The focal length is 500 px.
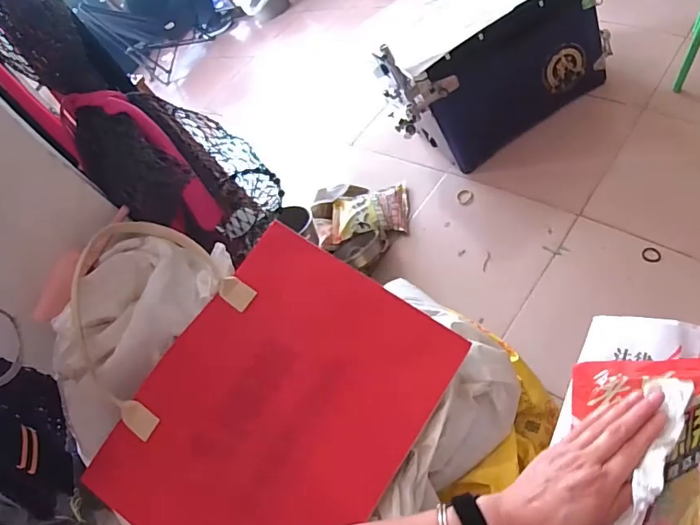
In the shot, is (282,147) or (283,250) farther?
(282,147)

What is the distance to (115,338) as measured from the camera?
0.658 m

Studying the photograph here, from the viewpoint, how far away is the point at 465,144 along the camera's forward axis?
118.8cm

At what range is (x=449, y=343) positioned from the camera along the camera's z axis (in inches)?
27.68

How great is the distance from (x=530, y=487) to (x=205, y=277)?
1.803ft

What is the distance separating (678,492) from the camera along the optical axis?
0.314m

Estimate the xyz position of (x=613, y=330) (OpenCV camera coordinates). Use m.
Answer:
(0.252, 0.064, 0.432)

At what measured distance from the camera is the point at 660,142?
1.033 metres

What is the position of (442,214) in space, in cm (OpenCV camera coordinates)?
(22.7, -11.9, 122.4)

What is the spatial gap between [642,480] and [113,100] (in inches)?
33.45

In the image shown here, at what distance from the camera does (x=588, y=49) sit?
109.9cm

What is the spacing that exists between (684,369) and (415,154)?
3.709ft

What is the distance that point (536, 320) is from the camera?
957mm

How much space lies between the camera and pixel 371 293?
0.726 metres

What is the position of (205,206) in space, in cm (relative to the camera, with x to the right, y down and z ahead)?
(-26.5, -10.3, 88.2)

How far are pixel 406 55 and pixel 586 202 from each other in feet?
1.738

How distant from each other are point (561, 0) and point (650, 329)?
91.8 cm

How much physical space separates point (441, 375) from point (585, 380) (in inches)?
11.11

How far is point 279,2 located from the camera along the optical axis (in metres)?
2.460
